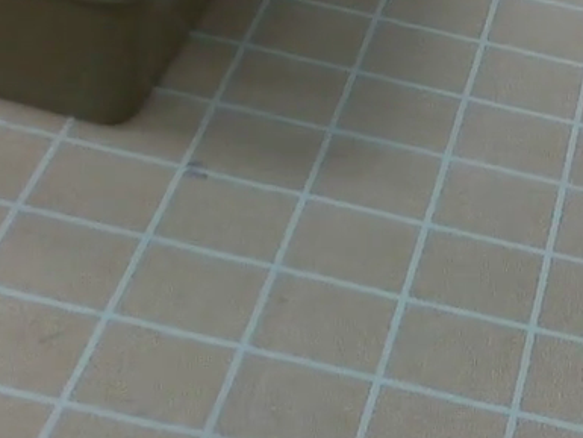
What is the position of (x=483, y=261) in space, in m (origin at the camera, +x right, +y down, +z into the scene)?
(0.071, 0.015, 0.507)

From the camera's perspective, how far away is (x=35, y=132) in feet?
1.77

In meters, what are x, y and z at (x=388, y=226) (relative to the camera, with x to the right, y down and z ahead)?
(0.036, 0.003, 0.517)

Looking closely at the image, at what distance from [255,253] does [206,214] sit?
26 mm

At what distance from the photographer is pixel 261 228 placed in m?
0.51

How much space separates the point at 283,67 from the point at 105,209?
0.11 meters

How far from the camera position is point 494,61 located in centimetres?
59.2

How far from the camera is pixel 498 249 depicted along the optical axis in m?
0.51

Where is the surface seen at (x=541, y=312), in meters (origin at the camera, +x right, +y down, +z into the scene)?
(0.090, 0.034, 0.489)

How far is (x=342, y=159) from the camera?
543 millimetres

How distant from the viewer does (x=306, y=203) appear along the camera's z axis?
523 mm

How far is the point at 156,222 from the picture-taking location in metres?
0.51

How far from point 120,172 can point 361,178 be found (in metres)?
0.09

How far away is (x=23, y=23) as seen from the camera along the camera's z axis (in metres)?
0.50

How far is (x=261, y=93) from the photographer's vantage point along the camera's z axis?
1.862 ft

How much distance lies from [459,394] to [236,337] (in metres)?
0.08
